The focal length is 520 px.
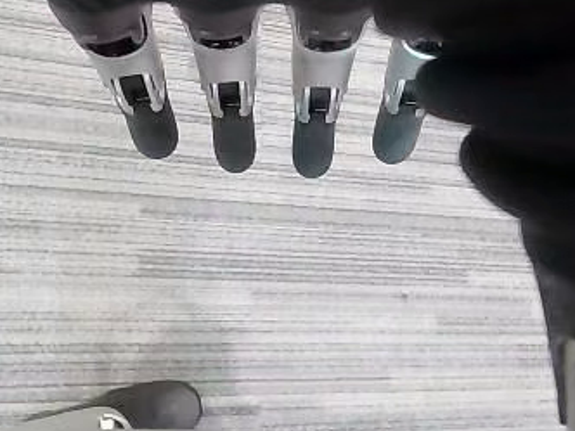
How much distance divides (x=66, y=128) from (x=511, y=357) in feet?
1.964

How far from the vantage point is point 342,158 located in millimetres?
654

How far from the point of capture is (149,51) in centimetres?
13.9

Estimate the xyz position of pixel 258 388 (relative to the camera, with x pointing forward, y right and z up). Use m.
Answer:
(0.557, -0.032, -0.191)

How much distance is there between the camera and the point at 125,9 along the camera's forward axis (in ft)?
0.347

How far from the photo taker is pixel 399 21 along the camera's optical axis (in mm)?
68

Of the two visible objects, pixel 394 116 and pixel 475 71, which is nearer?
pixel 475 71

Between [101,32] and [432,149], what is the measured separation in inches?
24.64

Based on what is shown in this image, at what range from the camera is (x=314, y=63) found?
0.479ft

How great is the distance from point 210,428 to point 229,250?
195mm

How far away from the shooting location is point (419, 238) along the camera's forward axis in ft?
2.175

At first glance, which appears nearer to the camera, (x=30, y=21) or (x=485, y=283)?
(x=30, y=21)

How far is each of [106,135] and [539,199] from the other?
0.558 m

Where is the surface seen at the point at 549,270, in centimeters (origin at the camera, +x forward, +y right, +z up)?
(7.0, 3.5, -0.8)

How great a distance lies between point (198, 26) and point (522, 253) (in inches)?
26.45

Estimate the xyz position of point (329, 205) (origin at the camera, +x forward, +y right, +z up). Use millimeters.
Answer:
(634, 51, 11)

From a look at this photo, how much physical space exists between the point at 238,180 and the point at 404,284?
0.239 m

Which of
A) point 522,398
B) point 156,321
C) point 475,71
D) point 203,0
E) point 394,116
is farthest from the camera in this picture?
point 522,398

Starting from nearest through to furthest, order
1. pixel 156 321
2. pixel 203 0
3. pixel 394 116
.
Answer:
1. pixel 203 0
2. pixel 394 116
3. pixel 156 321

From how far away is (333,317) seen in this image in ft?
1.976

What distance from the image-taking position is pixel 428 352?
2.068 feet

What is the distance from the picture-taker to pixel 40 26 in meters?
0.578

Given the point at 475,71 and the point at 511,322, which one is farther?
the point at 511,322
